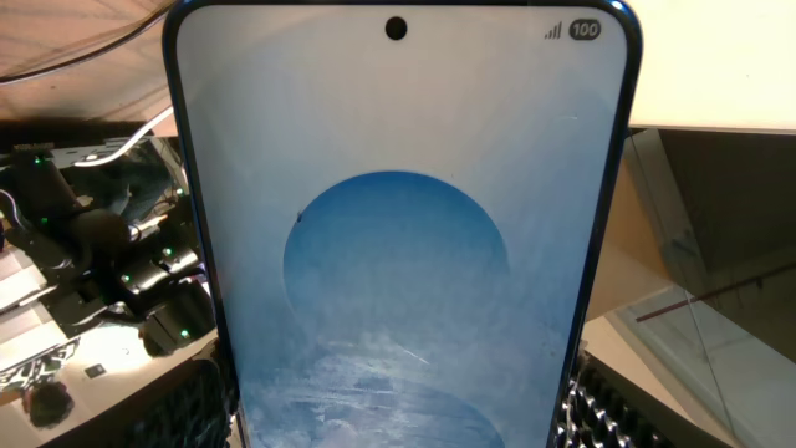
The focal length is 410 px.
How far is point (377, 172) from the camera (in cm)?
7.3
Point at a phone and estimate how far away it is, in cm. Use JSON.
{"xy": [402, 128], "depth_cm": 7.0}
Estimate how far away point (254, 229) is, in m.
0.078
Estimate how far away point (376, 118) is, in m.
0.069
